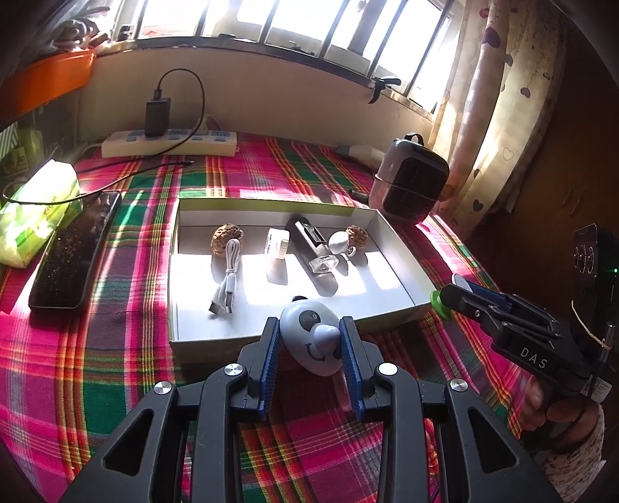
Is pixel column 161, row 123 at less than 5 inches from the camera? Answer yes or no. no
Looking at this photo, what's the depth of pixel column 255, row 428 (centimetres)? 12.4 centimetres
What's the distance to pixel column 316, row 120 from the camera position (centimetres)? 50.3 centimetres
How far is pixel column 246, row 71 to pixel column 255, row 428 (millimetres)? 567 millimetres
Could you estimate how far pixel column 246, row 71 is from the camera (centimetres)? 36.4 centimetres
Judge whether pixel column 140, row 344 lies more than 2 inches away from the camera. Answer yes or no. yes
